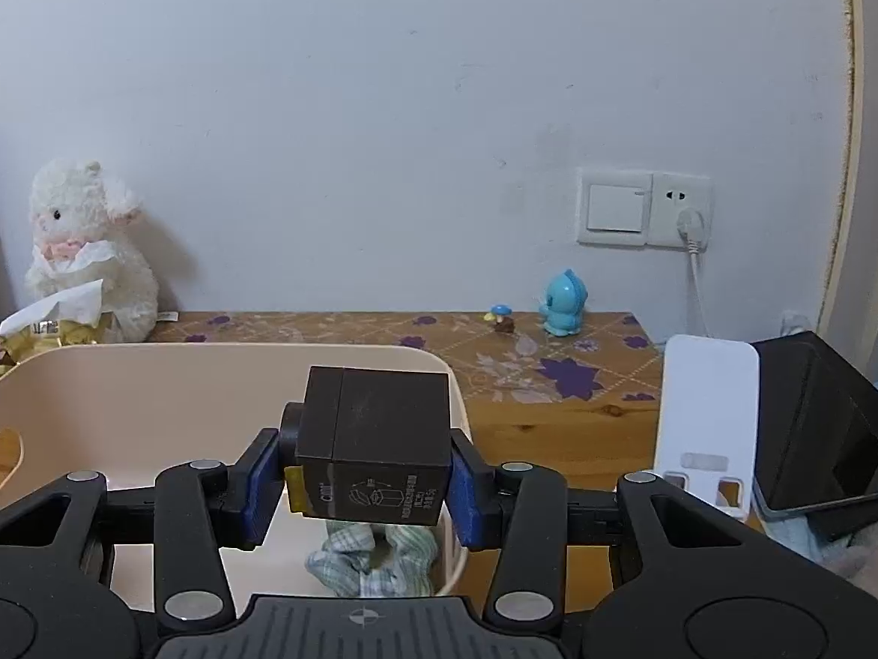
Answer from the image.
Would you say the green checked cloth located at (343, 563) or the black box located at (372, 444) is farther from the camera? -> Probably the green checked cloth.
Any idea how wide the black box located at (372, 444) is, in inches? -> Probably around 1.3 inches.
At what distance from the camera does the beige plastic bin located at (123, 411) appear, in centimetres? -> It's 35.9 centimetres away.
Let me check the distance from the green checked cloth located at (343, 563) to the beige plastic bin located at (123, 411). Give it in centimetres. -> Around 18.6 centimetres.
